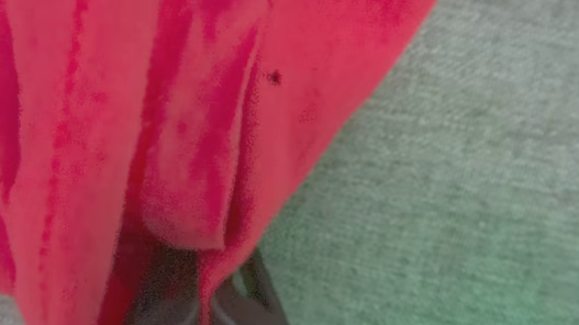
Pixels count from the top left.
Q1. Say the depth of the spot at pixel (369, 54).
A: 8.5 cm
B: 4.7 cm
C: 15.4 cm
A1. A

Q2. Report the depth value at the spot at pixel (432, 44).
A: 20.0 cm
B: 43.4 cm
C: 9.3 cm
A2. C

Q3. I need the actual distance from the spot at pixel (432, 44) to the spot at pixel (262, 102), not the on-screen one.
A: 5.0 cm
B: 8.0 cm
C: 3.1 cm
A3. C

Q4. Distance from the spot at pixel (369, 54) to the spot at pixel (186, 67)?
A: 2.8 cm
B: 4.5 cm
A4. A

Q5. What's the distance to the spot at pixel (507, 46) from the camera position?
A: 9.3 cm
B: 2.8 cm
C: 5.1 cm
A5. A

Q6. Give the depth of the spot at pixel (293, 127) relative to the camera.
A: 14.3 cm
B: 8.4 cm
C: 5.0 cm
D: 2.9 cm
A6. B

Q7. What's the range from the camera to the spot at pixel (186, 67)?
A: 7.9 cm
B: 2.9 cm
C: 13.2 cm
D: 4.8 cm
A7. A

